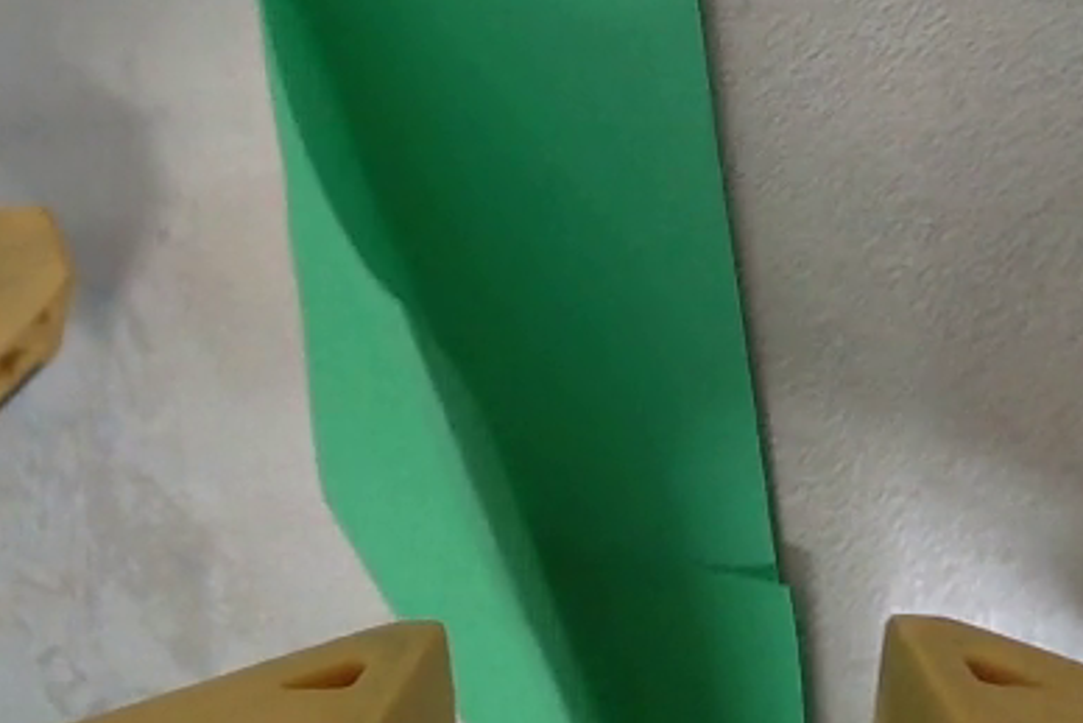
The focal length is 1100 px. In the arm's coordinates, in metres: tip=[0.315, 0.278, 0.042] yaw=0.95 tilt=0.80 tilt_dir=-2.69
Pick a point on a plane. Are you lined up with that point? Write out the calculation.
Plane: pixel (531, 311)
Going straight down, the gripper lands at: (860, 569)
Offset right in the picture: about -0.048 m
Offset up in the picture: about 0.024 m
Picture right, in the arm's axes = (cos(yaw), sin(yaw)) = (cos(0.95), sin(0.95)) = (0.582, 0.813)
Picture up, in the arm's axes = (-sin(yaw), cos(yaw)) = (-0.813, 0.582)
Move = offset right * picture right + offset up * picture up = -0.048 * (0.582, 0.813) + 0.024 * (-0.813, 0.582) = (-0.047, -0.025) m
Goal = tip + move = (0.315, 0.278) + (-0.047, -0.025) = (0.268, 0.253) m
Distance to move = sqrt((-0.047)^2 + (-0.025)^2) = 0.053 m
Lined up (within 0.02 m)? 0.053 >= 0.02, so no
